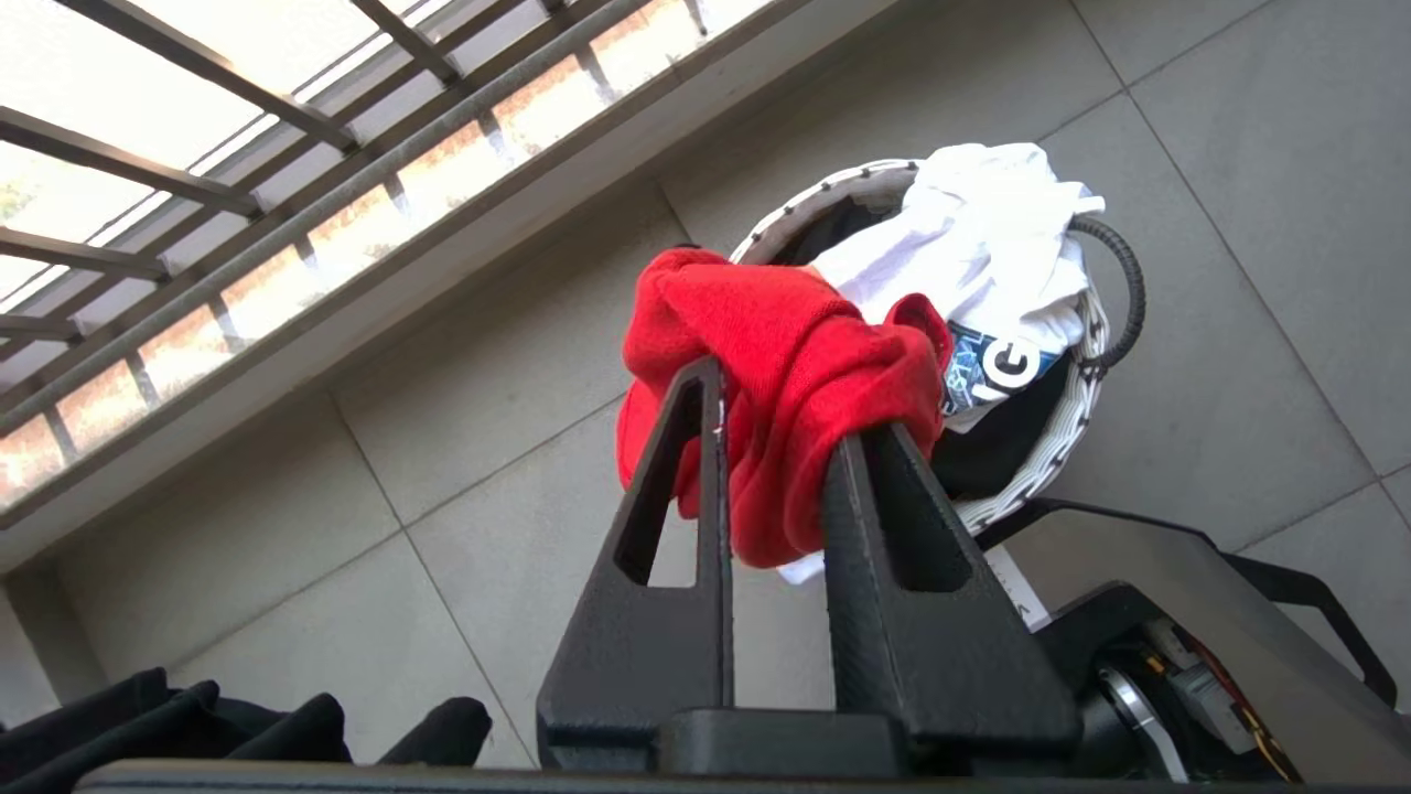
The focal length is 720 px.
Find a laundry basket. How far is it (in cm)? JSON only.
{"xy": [874, 183], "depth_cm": 71.0}
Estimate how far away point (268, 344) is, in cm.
88.4
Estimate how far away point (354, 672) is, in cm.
120.1
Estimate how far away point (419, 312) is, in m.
1.09
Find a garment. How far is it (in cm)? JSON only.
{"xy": [972, 249], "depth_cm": 66.0}
